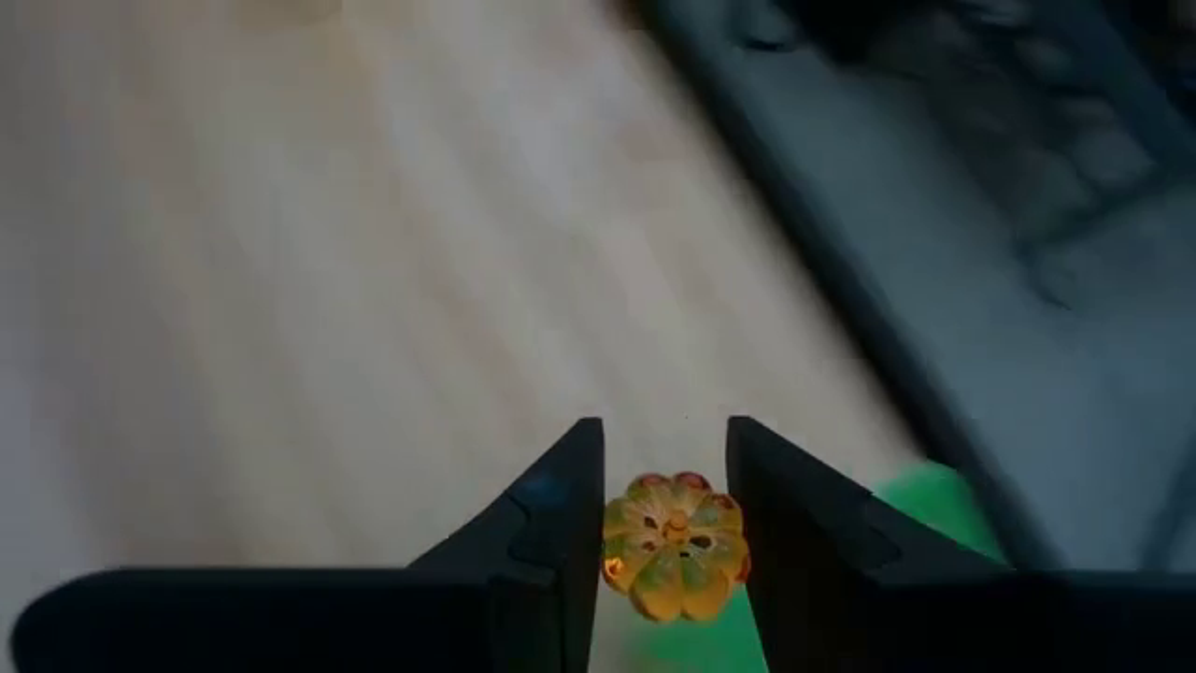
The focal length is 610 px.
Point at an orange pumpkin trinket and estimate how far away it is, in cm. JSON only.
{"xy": [675, 544], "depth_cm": 8.4}
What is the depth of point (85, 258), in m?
0.164
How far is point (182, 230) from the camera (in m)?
0.178
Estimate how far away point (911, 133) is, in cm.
184.4
